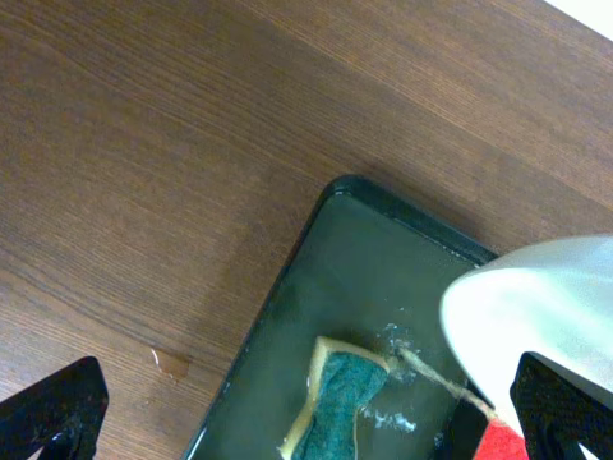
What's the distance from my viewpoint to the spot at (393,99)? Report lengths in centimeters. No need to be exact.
35 cm

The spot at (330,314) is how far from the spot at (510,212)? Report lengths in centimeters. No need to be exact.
18 cm

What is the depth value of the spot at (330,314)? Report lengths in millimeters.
324 mm

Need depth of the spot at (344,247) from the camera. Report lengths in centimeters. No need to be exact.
33 cm

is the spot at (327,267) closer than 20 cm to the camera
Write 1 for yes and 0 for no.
0

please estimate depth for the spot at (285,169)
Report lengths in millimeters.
332 mm

